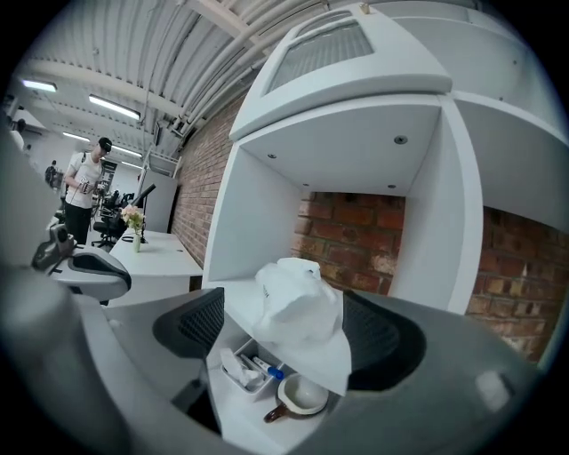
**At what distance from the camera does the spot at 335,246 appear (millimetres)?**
376 millimetres

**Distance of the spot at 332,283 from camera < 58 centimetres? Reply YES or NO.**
YES

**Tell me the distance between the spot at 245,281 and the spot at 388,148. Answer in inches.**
11.6 inches

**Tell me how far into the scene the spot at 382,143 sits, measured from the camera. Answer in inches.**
4.6 inches

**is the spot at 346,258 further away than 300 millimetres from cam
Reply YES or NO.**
YES

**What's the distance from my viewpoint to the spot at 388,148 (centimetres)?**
12.1 centimetres

